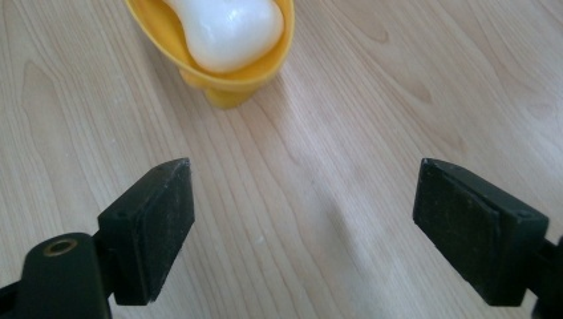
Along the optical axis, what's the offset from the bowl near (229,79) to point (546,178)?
24 millimetres
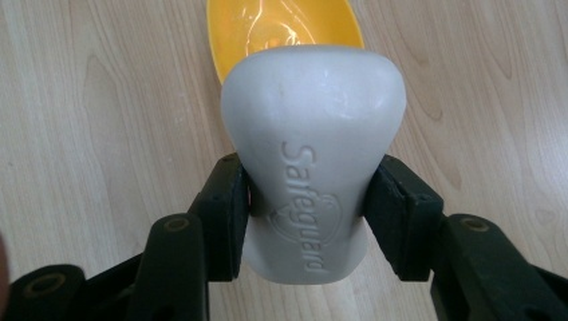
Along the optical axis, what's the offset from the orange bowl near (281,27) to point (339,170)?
-114 millimetres
